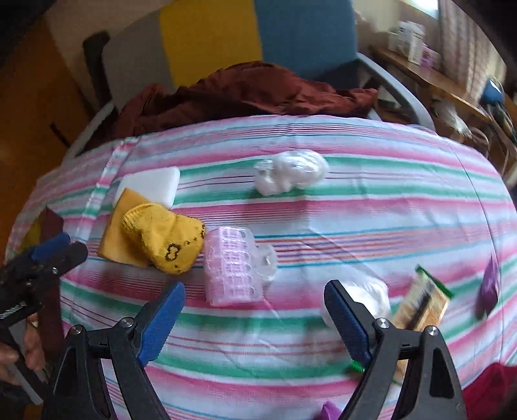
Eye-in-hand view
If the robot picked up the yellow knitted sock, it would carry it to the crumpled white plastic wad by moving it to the right in the frame.
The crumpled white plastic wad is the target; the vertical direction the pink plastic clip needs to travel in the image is up.
